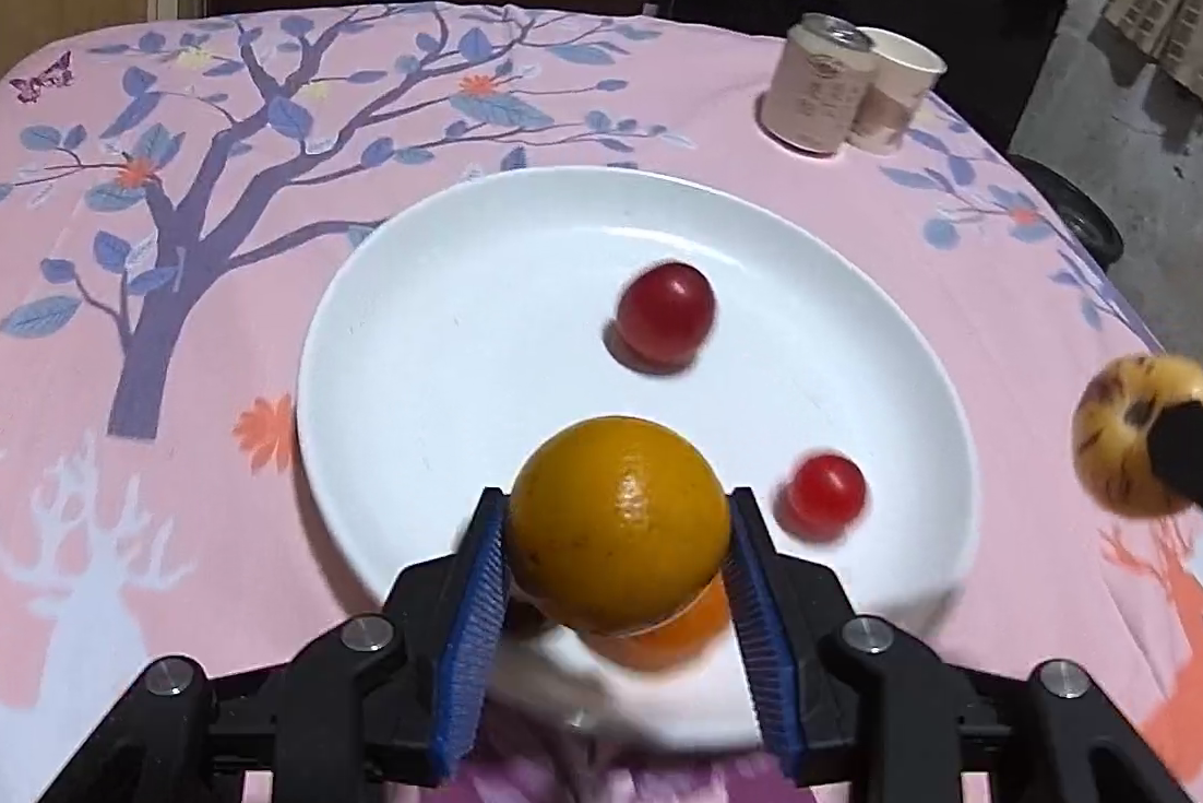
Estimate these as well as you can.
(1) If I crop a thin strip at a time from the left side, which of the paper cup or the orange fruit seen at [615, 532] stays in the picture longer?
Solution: the paper cup
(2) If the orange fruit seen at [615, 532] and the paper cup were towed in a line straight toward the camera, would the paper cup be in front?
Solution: no
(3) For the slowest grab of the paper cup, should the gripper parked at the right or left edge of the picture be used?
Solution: left
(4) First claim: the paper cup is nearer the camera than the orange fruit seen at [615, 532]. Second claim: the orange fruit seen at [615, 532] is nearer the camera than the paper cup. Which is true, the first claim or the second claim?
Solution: the second claim
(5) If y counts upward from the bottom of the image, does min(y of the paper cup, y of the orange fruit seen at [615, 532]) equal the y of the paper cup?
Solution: no
